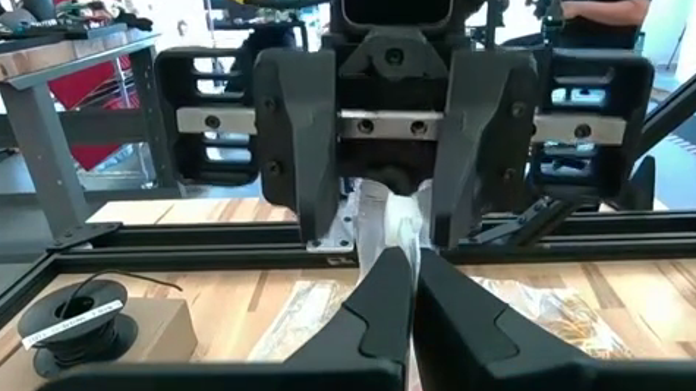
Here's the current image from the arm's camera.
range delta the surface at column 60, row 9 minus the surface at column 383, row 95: 113.1 cm
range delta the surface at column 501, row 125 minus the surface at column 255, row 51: -2.4 cm
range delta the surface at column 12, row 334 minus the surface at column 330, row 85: 29.3 cm
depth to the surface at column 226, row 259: 52.5 cm
